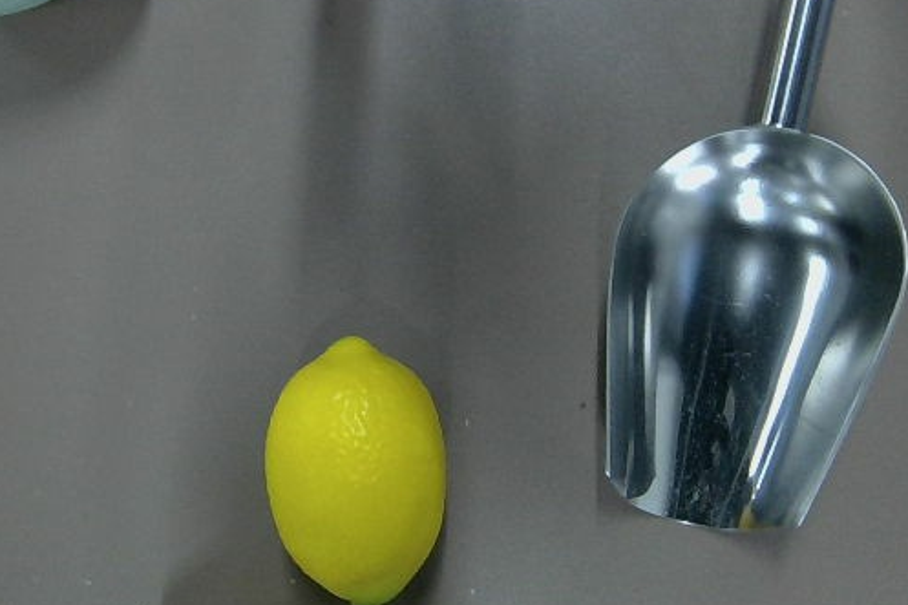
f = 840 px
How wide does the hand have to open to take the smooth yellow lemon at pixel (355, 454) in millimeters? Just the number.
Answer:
70
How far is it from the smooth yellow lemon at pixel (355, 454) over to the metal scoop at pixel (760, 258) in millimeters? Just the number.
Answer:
161
